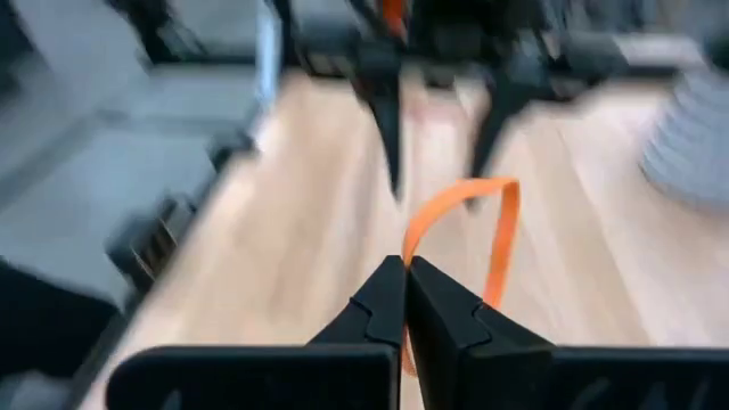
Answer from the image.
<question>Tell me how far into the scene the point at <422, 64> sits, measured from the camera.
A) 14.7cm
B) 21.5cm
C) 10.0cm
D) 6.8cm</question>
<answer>B</answer>
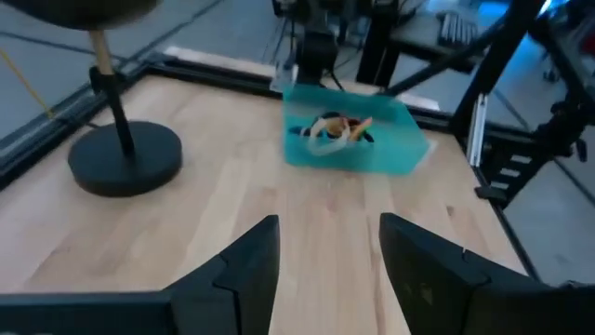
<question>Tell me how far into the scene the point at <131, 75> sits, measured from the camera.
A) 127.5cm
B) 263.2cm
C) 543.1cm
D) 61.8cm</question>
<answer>D</answer>
